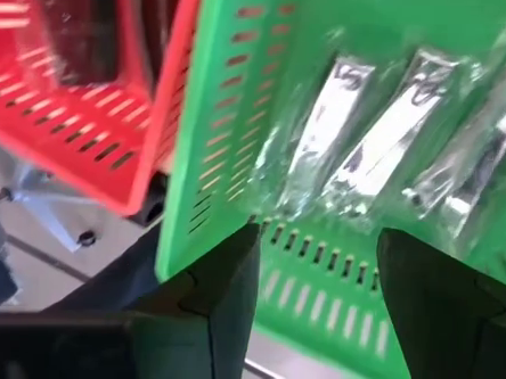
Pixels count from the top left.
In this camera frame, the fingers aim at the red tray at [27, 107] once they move up.
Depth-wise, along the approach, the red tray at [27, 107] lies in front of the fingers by 5.2 cm.
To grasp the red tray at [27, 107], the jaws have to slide left.
